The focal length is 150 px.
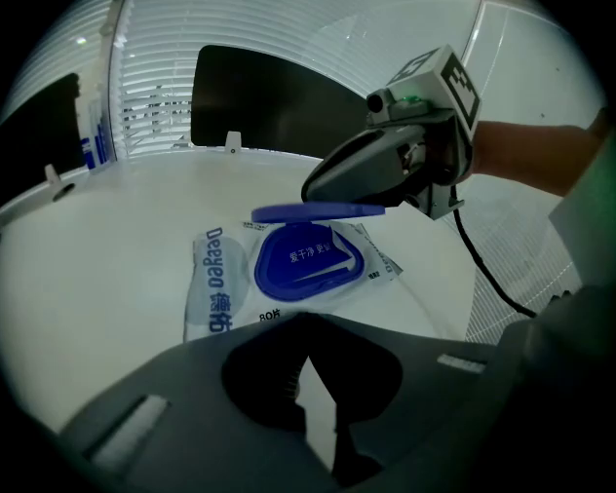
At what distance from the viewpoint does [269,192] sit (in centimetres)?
23.6

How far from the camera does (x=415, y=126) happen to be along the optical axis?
70 millimetres

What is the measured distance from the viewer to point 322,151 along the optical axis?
0.42 metres

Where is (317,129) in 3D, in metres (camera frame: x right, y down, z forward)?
(0.026, -0.337, 0.353)

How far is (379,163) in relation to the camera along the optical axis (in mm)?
84

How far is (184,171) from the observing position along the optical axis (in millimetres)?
201

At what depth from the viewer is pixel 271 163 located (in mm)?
308

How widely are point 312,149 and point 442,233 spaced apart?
56.7 cm

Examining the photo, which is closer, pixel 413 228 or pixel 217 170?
pixel 217 170

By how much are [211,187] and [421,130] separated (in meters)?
0.26

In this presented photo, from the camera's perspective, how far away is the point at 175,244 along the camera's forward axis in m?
0.13

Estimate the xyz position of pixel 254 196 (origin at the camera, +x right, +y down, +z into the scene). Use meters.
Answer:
(-0.084, -0.079, 0.217)

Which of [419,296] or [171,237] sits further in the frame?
[419,296]

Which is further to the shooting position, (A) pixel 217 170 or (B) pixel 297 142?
(B) pixel 297 142

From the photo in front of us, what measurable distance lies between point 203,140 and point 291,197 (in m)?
0.27

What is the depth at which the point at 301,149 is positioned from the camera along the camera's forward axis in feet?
1.27

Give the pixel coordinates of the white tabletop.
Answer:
(104, 231)
